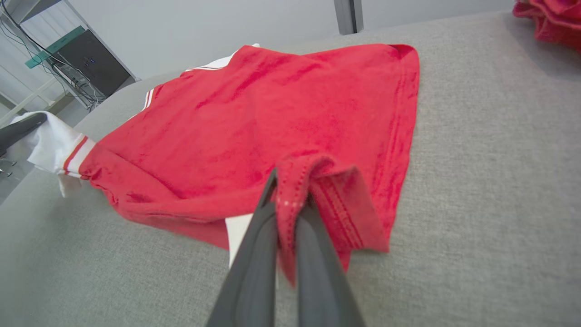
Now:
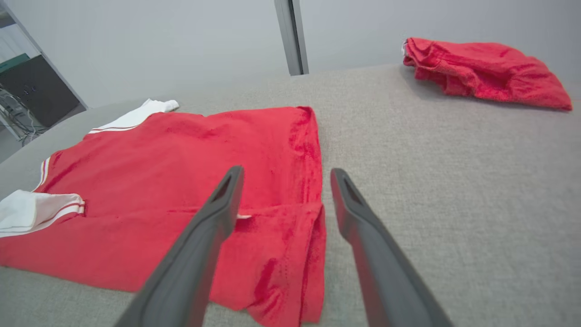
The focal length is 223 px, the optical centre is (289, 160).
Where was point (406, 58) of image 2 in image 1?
[521, 5]
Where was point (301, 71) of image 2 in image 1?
[354, 30]
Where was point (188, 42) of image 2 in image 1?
[223, 2]
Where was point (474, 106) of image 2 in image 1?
out of view
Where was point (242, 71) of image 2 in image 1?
[283, 33]
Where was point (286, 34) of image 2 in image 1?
out of view
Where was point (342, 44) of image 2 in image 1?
out of view
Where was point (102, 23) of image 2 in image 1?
out of view
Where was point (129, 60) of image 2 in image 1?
[167, 28]
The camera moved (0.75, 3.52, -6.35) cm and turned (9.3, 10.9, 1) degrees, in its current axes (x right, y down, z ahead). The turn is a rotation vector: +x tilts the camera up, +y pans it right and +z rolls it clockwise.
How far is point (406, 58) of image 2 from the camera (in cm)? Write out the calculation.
Same point in image 1: (521, 5)
Lens distortion: too large to triangulate
Estimated depth ≈ 34.8 cm
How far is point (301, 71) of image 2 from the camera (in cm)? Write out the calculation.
Same point in image 1: (354, 30)
Lens distortion: small
Corrected for the turn = (354, 30) rotated by (-9.3, -10.9, -1) degrees = (305, 77)
Disparity in y = 77 - 71 = 6 px, too small to triangulate
Estimated depth ≈ 74.0 cm
